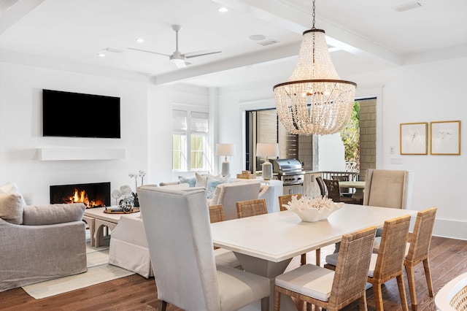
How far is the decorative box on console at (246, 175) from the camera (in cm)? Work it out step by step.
Endpoints: (236, 175), (255, 175)
True size ≈ 33.7 cm
Size in the image = 255 − 236 = 19 px
Focal length ≈ 390 px
Distance = focal length × true size ÷ size in the image = 390 × 33.7 ÷ 19 = 691.7 cm
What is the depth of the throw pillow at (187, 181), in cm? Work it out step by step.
Endpoints: (178, 181), (196, 182)
True size ≈ 29.6 cm
Size in the image = √((196 − 178)² + (182 − 181)²) = 18 px
Distance = focal length × true size ÷ size in the image = 390 × 29.6 ÷ 18 = 641.3 cm
